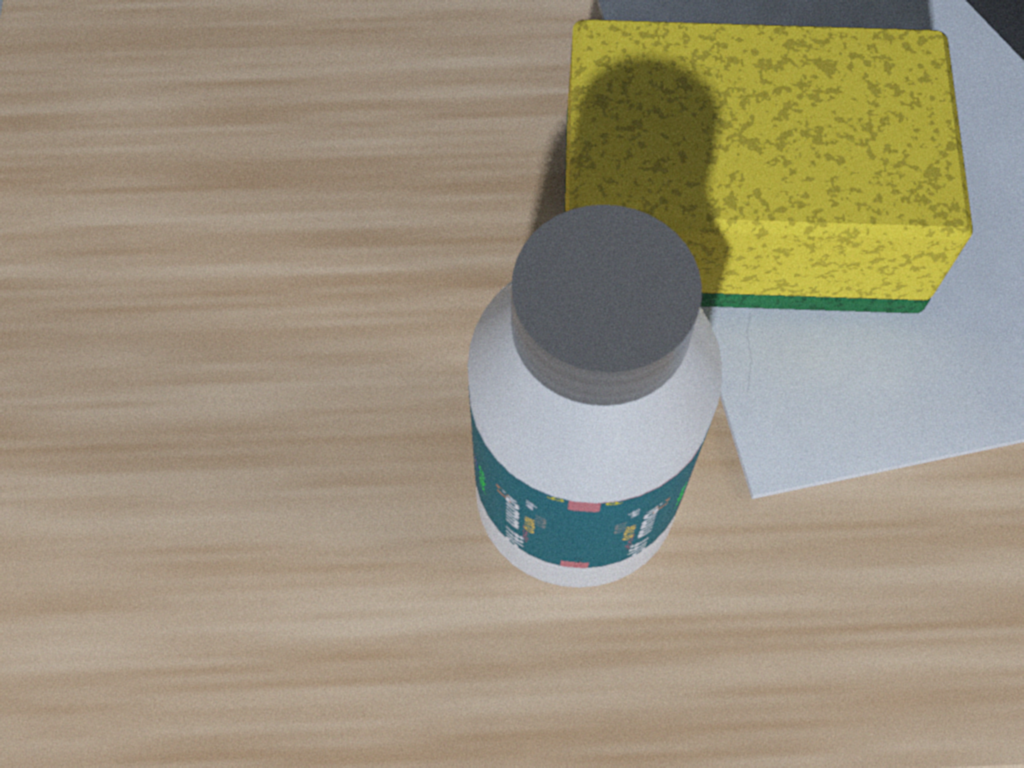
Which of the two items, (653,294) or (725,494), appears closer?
(653,294)

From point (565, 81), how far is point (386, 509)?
12.5 cm

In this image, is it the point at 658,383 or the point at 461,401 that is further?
the point at 461,401

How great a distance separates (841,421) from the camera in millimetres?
292

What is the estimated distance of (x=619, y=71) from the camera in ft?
0.942

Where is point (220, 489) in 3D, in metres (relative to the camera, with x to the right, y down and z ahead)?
(-0.066, 0.024, 0.287)

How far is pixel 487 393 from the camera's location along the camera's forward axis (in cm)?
22.1

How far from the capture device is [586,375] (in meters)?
0.197

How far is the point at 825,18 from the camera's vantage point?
0.340 metres

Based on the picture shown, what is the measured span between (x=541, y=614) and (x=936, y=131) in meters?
0.137

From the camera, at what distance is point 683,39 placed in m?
0.291

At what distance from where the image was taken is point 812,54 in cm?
28.9

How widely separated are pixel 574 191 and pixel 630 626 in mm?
94

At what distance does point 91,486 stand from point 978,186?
0.225m

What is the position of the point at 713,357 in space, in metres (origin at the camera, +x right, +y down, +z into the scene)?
(0.035, -0.005, 0.224)

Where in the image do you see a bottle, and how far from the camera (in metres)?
(591, 395), 0.203 metres

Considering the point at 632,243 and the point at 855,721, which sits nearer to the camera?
the point at 632,243

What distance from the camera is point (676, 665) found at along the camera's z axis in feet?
0.890
